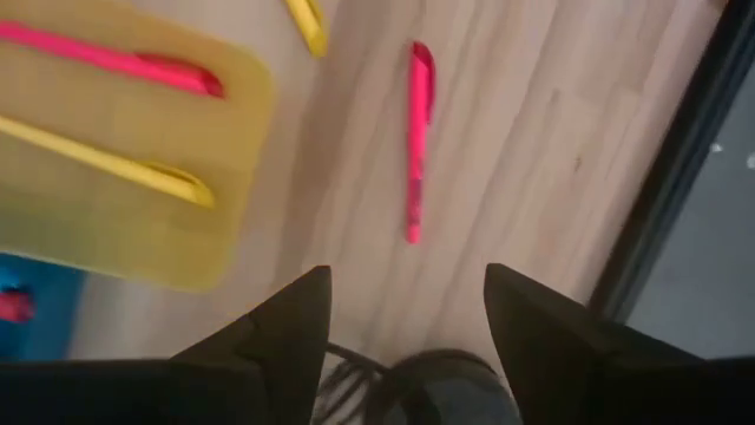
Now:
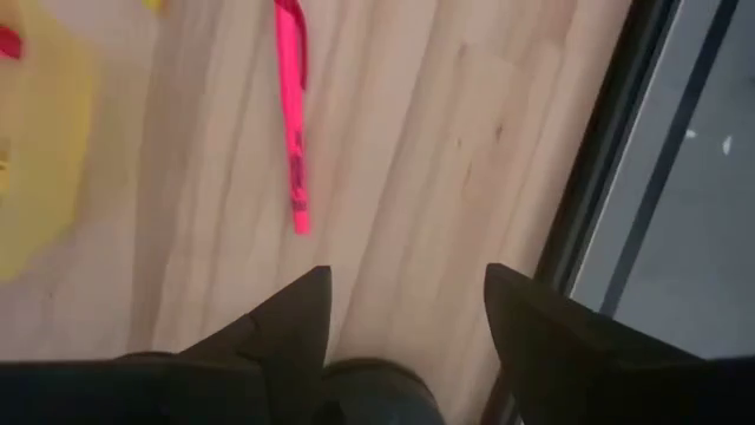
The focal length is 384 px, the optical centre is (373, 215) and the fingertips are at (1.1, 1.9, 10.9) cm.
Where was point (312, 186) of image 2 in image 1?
[424, 206]
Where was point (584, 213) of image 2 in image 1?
[648, 231]
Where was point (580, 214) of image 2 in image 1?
[644, 232]
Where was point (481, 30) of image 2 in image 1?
[573, 79]
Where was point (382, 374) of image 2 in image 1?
[456, 363]
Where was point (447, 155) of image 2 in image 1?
[532, 186]
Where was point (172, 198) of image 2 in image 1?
[313, 213]
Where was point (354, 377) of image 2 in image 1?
[441, 365]
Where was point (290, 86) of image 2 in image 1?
[418, 119]
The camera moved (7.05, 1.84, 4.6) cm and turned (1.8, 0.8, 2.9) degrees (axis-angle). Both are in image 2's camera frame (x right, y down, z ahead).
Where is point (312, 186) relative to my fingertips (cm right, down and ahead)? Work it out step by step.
Match in image 1: (424, 206)
Lens distortion: small
With the camera's turn undone = (424, 206) rotated by (-1.8, -0.8, -2.9) degrees = (418, 216)
Shift in x = 418 − 312 = 106 px
Pixels from centre = 418 − 373 = 45 px
Depth = (focal length × move right − pixels from centre × move ahead) / shift = (384 × 7.05 − 45 × 4.6) / 106 = (2707.2 − 207) / 106 = 2500.2 / 106 = 23.6 cm
Right of the camera = (x − centre x) × depth / focal length = (312 − 373) × 23.6 / 384 = -3.7 cm
Down from the camera = (y − centre y) × depth / focal length = (186 − 215) × 23.6 / 384 = -1.8 cm
From the fingertips = (right, down, depth) − fingertips = (-3.7, -1.8, 23.6) − (1.1, 1.9, 10.9) = (-4.8, -3.7, 12.7) cm
Between the fingers? no
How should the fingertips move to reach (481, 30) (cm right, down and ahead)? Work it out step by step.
Match in image 1: (573, 79)
Lens distortion: small
With the camera's turn undone = (573, 79) rotated by (-1.8, -0.8, -2.9) degrees = (557, 84)
Shift in x = 557 − 481 = 76 px
Pixels from centre = 557 − 373 = 184 px
Depth = (focal length × move right − pixels from centre × move ahead) / shift = (384 × 7.05 − 184 × 4.6) / 76 = (2707.2 − 846.4) / 76 = 1860.8 / 76 = 24.5 cm
Right of the camera = (x − centre x) × depth / focal length = (481 − 373) × 24.5 / 384 = 6.9 cm
Down from the camera = (y − centre y) × depth / focal length = (30 − 215) × 24.5 / 384 = -11.8 cm
From the fingertips = (right, down, depth) − fingertips = (6.9, -11.8, 24.5) − (1.1, 1.9, 10.9) = (5.8, -13.7, 13.6) cm
Between the fingers? no
